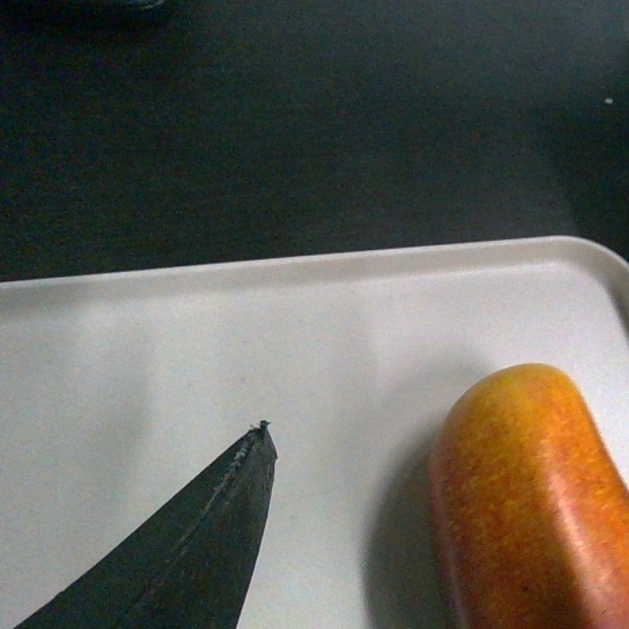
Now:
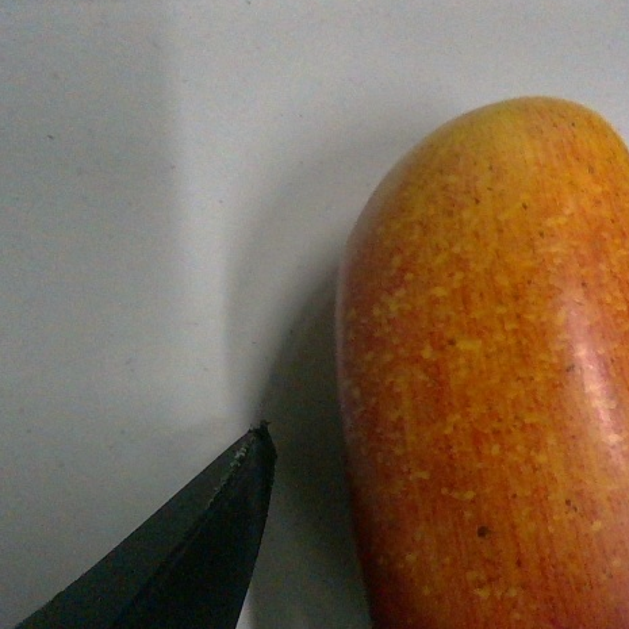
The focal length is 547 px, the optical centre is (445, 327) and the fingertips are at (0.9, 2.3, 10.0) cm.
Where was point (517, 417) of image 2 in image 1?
[535, 535]
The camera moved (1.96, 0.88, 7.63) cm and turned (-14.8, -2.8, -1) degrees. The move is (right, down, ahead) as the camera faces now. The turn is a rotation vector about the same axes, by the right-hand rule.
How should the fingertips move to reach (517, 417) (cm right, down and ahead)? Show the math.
Match in image 1: (535, 535)
Lens distortion: small
Without the rotation = (535, 535) rotated by (14.8, 2.8, 1) degrees = (554, 387)
Parallax in x = 554 - 517 = 37 px
Pixels from centre = 554 - 445 = 109 px
Depth = (focal length · move right - pixels from centre · move ahead) / parallax = (547 · 1.96 - 109 · 7.63) / 37 = (1072.12 - 831.67) / 37 = 240.45 / 37 = 6.5 cm
Right of the camera = (x - centre x) · depth / focal length = (517 - 445) · 6.5 / 547 = 0.9 cm
Down from the camera = (y - centre y) · depth / focal length = (417 - 327) · 6.5 / 547 = 1.1 cm
From the fingertips = (right, down, depth) - fingertips = (0.9, 1.1, 6.5) - (0.9, 2.3, 10.0) = (0.0, -1.2, -3.5) cm
Between the fingers? no
